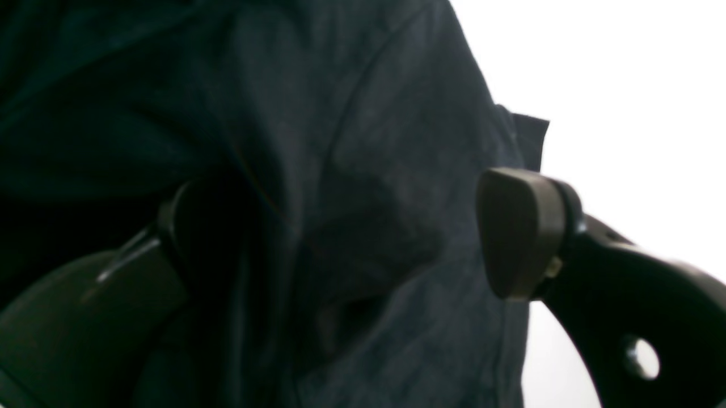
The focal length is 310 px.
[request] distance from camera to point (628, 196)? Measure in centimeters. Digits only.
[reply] 17.2
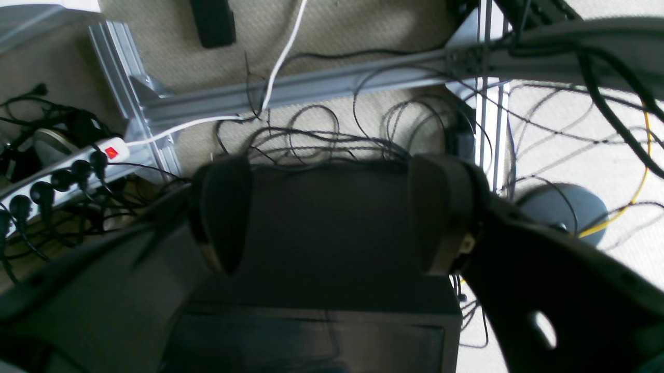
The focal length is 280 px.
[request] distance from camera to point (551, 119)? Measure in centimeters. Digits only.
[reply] 64.1
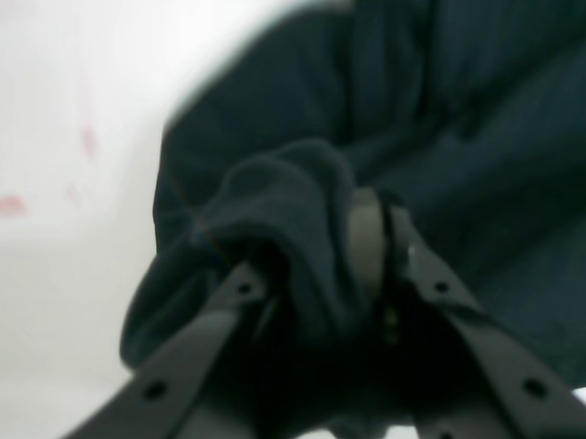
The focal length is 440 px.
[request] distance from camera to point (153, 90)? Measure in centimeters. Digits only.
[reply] 29.9
